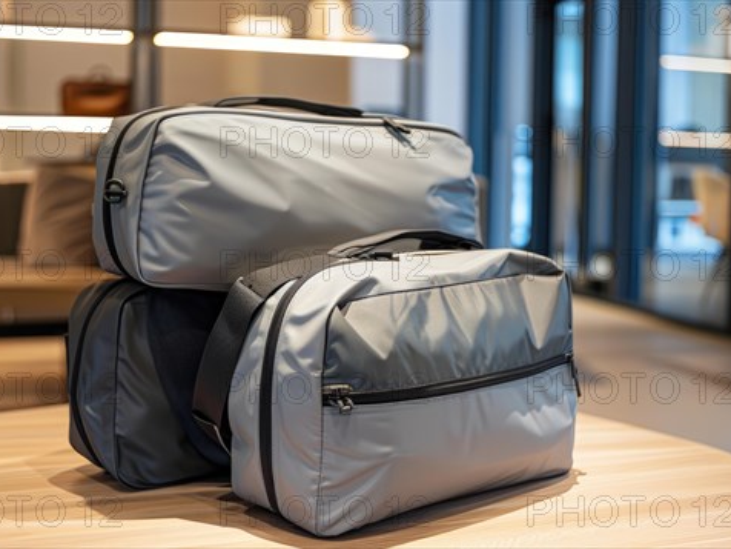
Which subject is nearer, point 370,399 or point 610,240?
point 370,399

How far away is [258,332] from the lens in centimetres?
122

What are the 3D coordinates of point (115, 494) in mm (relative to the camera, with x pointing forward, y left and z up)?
(1342, 306, -270)

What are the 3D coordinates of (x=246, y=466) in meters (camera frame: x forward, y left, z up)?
(1.24, 0.13, -0.22)

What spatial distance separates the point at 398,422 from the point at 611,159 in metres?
5.25

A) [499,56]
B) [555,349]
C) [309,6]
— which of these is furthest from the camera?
[499,56]

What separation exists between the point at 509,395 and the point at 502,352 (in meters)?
0.05

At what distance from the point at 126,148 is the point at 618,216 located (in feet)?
16.6

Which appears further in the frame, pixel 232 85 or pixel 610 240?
pixel 610 240

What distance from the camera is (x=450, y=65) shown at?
23.9ft

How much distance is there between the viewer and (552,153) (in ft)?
22.7

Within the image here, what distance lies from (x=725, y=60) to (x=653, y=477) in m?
3.91

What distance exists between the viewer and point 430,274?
4.26 feet

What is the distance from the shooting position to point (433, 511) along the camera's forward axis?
1.29 metres

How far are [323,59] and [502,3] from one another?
3354 mm

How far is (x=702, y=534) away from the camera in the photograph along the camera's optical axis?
4.06 feet

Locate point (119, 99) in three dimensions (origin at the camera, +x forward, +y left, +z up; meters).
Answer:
(3.99, 0.90, 0.64)

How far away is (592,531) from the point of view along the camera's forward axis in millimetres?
1236

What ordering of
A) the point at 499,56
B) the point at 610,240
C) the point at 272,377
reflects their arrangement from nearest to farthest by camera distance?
the point at 272,377
the point at 610,240
the point at 499,56

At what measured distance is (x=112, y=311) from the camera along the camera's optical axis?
134 centimetres

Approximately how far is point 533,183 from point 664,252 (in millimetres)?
1492

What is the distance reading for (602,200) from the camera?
6.32 meters

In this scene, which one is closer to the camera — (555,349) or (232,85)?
(555,349)
